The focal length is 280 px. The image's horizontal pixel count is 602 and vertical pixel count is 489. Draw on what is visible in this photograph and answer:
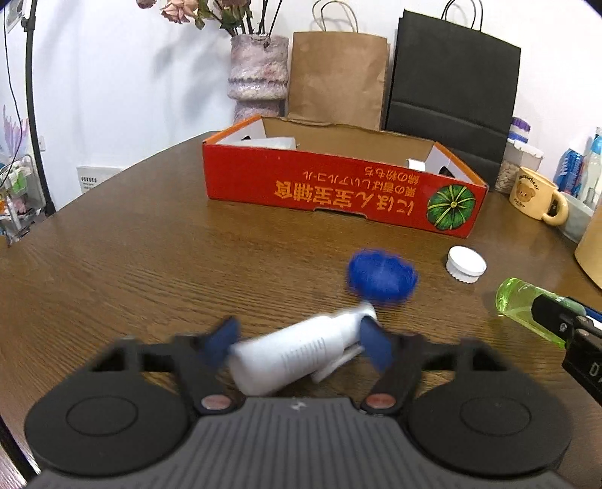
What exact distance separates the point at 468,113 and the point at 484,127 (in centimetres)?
4.2

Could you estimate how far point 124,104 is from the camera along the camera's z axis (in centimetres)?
71.9

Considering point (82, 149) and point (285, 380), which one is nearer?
point (285, 380)

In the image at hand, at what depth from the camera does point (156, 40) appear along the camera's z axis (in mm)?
578

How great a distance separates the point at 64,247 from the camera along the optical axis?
23.1 centimetres

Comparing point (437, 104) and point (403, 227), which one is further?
point (437, 104)

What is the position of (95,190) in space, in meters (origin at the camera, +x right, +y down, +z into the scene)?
(-0.324, -0.096, 0.353)

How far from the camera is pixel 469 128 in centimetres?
43.7

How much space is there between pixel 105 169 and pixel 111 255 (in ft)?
3.056

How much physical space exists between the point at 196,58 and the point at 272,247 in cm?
67.5

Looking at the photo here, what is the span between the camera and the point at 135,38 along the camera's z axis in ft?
1.894

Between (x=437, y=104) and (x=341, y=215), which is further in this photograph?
(x=437, y=104)

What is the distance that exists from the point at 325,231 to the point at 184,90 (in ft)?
2.205

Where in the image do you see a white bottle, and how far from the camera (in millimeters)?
(297, 357), 130 millimeters

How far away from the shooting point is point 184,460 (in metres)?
0.038

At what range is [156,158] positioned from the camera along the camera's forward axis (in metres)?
0.475

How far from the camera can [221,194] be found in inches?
12.80

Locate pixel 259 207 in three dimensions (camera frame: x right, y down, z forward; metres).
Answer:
(-0.047, -0.051, 0.322)
